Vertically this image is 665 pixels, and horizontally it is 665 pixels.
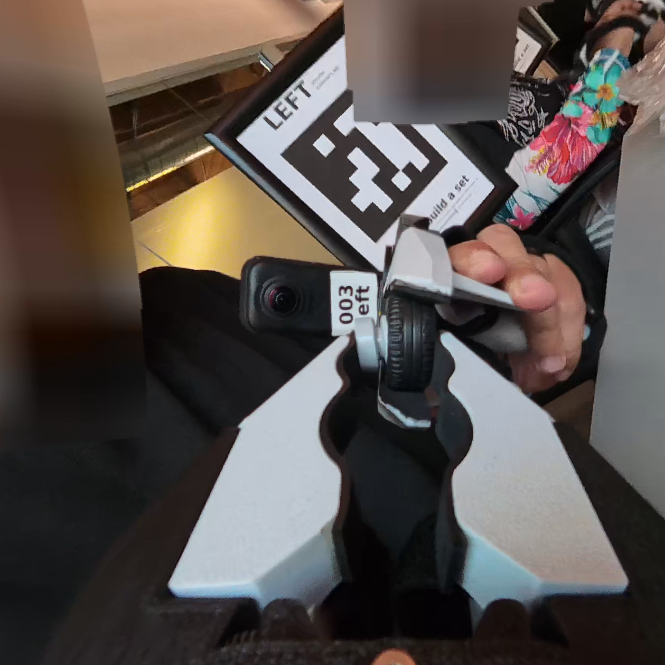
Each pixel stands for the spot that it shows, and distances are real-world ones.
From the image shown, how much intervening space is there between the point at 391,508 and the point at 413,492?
2.1 centimetres

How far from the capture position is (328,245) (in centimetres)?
53.4

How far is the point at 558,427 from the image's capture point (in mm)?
84

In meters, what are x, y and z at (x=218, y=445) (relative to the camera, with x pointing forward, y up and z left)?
(0.092, -0.024, 0.023)

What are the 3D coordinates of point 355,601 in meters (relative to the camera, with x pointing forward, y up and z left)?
(0.236, -0.161, -0.015)

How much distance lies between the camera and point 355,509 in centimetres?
27.7

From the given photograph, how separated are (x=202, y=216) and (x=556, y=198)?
2.61m

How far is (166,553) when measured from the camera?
0.227ft

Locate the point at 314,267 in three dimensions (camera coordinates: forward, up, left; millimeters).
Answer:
(260, 36, 7)

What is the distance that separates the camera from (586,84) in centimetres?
74.1

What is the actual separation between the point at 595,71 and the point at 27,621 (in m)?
1.00

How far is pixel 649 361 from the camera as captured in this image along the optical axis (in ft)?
0.62

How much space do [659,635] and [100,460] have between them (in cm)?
28.9

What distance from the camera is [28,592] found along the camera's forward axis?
223mm

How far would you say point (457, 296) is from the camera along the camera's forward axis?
15.0 cm

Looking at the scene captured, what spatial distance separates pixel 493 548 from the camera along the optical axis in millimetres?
61
